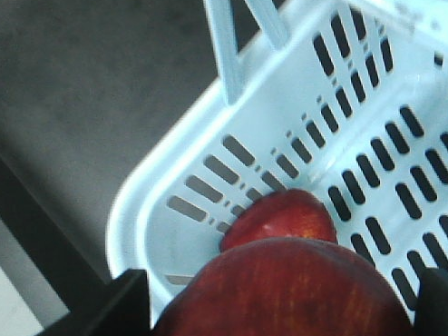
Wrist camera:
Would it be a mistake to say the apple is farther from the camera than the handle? yes
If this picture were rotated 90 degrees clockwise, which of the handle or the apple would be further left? the apple
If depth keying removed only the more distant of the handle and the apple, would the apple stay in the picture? yes
